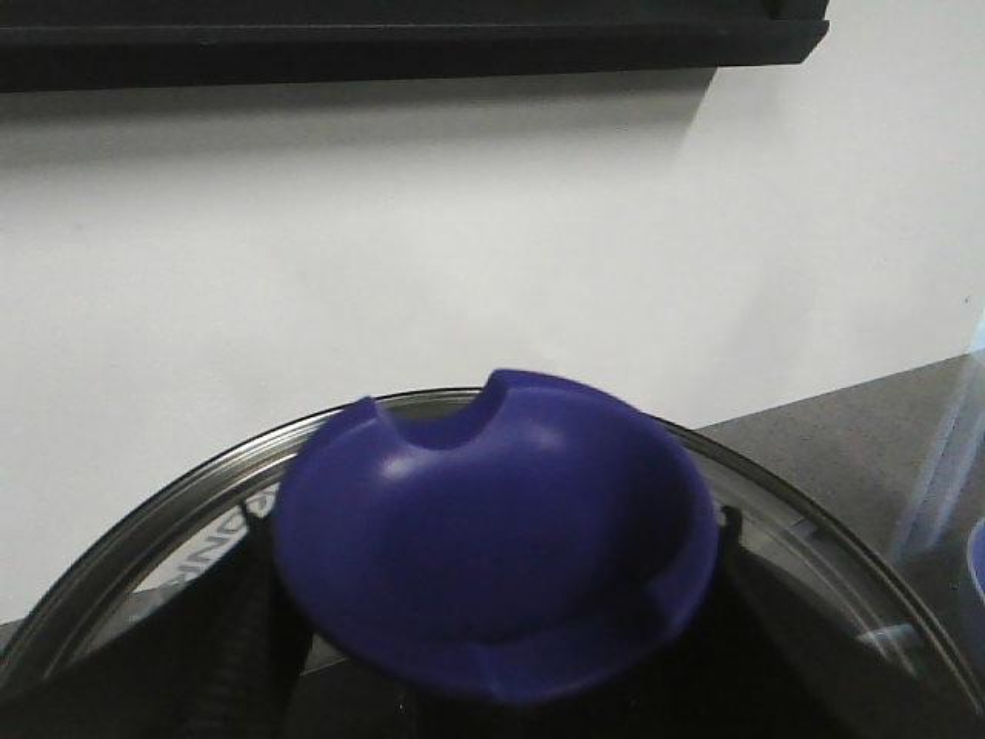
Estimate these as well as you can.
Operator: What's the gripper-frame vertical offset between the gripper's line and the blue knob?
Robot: 7 millimetres up
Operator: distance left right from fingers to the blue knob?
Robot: 2 millimetres to the right
